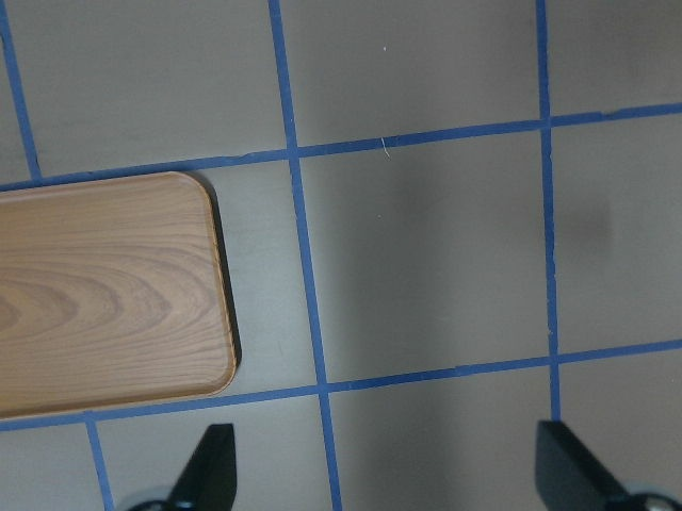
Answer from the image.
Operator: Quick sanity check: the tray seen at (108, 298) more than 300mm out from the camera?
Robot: yes
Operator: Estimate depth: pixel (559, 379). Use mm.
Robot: Its depth is about 513mm.
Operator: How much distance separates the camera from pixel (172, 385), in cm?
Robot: It's 50.0cm away.
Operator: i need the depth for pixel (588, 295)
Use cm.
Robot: Its depth is about 49.8cm.
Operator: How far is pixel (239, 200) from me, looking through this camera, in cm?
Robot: That's 47.2cm.
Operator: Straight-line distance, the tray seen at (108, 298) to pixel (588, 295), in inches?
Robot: Close to 18.9in.
